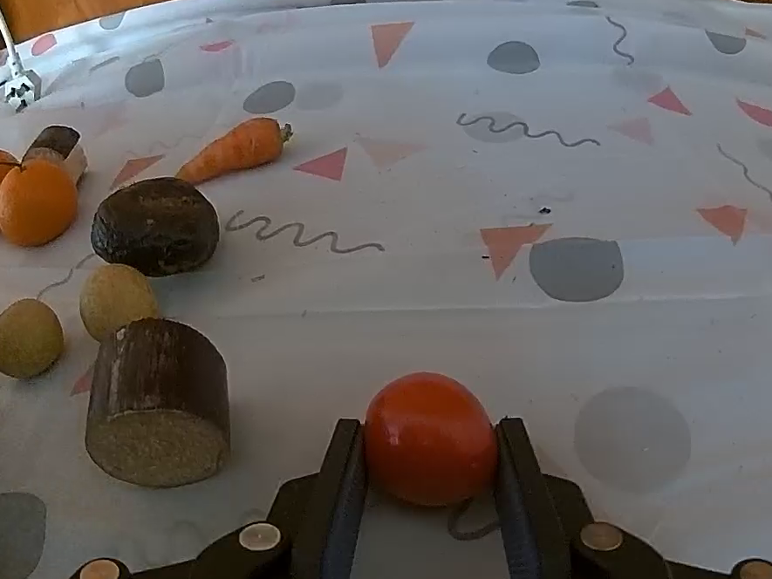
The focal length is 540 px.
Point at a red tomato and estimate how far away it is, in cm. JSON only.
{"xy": [432, 439], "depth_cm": 10.5}
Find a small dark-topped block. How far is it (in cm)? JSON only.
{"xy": [58, 146], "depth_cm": 20.7}
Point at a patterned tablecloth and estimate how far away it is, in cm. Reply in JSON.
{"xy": [615, 207], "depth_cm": 19.2}
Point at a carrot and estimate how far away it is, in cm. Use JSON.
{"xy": [240, 151], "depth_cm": 21.9}
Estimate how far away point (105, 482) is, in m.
0.116
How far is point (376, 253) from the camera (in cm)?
18.0
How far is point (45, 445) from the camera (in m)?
0.123
